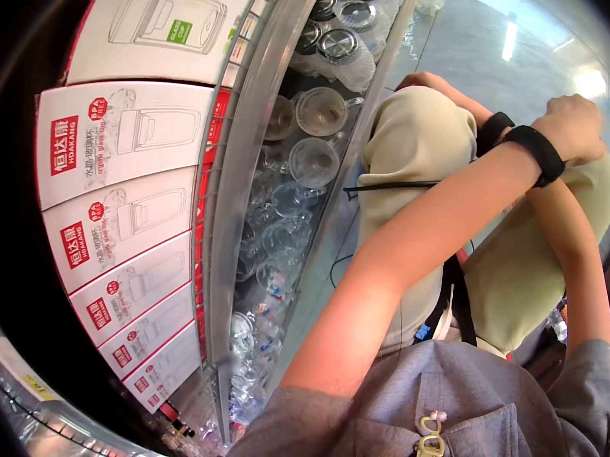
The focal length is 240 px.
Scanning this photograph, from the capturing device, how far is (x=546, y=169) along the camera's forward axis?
10.8 cm

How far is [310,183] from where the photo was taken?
1.832 feet

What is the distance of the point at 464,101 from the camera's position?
208mm

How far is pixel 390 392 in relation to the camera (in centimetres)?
17.2

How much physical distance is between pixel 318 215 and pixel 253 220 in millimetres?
175

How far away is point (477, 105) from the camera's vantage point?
0.676 feet

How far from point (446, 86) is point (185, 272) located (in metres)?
0.427

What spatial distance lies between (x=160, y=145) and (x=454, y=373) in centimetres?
34.9

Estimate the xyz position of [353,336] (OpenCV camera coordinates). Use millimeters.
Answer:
(39, 87, 173)

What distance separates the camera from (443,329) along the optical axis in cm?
30.7

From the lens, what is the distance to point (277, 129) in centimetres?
59.3

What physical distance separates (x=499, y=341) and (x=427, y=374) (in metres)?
0.212

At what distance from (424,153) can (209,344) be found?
1.568 feet

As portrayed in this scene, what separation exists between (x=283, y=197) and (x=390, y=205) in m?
0.455

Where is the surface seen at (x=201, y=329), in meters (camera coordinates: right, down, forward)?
(-0.191, 0.177, 0.366)

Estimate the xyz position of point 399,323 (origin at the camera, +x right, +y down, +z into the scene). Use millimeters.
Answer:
(137, 138, 303)

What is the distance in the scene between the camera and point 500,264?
0.929ft

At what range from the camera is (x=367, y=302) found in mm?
183
